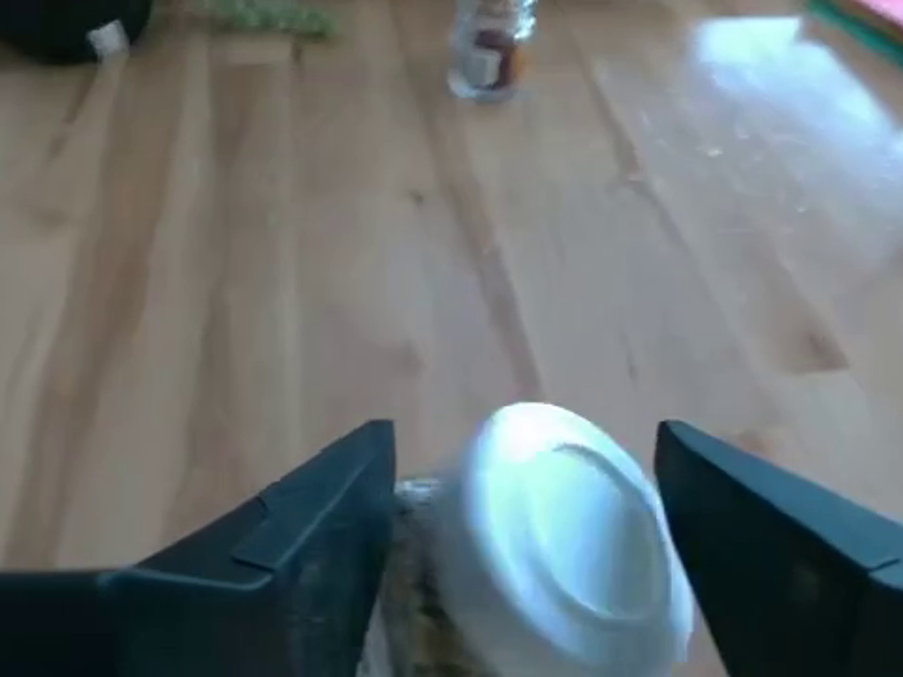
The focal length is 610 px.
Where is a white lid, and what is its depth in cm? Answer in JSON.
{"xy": [563, 576], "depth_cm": 8.9}
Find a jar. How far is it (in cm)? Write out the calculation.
Position in the image: (480, 62)
Opposite edges: (451, 45), (522, 52)
Size in the image = √((522 - 451)² + (52 - 45)²) = 71 px
Physical size ≈ 3.9 cm
Distance = focal length × physical size / size in the image = 610 × 3.9 / 71 = 33.5 cm
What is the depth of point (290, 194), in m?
0.284
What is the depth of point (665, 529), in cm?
10.0
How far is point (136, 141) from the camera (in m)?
0.298
